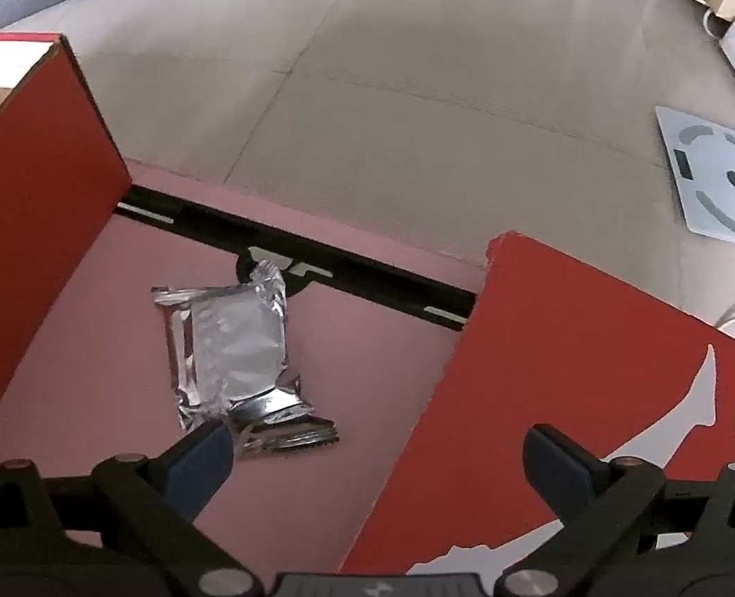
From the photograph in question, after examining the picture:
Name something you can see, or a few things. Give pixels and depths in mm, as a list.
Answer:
- red lid (617,381): 202 mm
- white bathroom scale (722,179): 651 mm

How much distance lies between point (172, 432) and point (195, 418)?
3.2cm

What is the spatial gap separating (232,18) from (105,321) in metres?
0.756

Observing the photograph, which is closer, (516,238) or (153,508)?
(153,508)

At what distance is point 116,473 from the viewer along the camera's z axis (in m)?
0.085

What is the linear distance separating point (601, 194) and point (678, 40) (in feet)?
1.856

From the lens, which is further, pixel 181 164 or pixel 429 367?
pixel 181 164

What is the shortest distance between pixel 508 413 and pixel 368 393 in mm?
72

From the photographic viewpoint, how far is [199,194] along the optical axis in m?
0.299

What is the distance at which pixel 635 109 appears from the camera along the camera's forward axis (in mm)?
726

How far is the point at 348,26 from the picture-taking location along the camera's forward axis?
0.795m

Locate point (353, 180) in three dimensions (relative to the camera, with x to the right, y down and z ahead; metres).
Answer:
(-0.018, -0.146, 0.636)

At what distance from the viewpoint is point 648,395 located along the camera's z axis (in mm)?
199

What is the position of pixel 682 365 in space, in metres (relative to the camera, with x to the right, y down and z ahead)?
(0.144, 0.030, 0.205)

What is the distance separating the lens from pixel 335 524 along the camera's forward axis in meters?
0.214

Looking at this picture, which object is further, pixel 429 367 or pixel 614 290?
pixel 429 367

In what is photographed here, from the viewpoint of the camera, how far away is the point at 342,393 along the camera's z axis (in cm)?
24.3

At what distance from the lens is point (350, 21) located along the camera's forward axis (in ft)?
2.631
